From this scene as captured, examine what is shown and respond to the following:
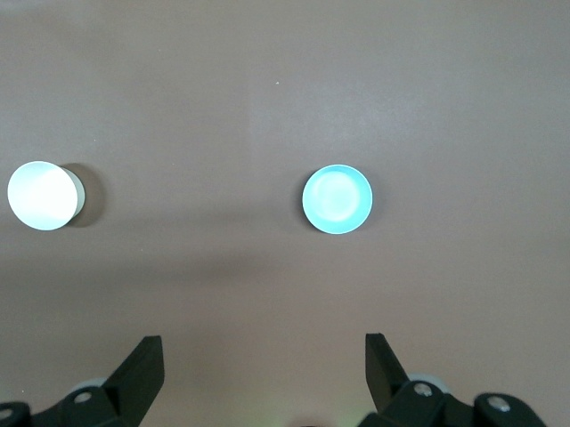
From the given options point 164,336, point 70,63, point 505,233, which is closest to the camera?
point 70,63

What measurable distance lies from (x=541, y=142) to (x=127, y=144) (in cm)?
75.3

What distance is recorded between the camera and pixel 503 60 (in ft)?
1.96

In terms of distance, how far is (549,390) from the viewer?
69.8 centimetres

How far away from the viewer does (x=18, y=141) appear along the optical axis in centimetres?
62.8

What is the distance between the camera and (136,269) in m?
0.67

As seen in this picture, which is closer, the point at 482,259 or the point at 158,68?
the point at 158,68

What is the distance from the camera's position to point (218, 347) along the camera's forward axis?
2.268ft

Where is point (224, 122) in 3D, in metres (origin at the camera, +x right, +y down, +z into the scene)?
(-0.112, -0.167, 0.619)

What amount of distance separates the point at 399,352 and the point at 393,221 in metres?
0.27

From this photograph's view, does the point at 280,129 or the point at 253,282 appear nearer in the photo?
the point at 280,129

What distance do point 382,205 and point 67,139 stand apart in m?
0.59

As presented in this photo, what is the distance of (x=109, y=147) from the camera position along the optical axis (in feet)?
2.06

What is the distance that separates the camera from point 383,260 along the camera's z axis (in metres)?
0.66

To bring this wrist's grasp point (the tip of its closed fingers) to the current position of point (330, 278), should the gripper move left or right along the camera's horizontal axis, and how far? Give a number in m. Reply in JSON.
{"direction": "right", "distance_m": 0.095}

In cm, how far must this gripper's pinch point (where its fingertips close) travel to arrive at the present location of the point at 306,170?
49.1

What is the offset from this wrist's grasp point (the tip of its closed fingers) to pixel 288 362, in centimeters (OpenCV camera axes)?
(1.3, 23.9, 53.1)

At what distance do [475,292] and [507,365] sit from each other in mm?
175

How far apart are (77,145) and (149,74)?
0.613 ft

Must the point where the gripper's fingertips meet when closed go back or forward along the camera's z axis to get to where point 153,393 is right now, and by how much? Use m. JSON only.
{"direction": "back", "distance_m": 0.026}

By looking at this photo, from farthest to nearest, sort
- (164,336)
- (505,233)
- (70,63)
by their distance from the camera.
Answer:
(164,336), (505,233), (70,63)

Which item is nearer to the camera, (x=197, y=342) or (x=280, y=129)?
(x=280, y=129)

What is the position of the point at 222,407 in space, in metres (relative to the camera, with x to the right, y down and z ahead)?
(-0.136, 0.403, 0.714)

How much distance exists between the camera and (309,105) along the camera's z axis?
0.61 meters

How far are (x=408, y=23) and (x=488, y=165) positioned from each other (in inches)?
11.46

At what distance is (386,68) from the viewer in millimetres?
601

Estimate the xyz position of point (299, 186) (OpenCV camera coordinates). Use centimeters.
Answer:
(2.3, -5.3, 63.7)
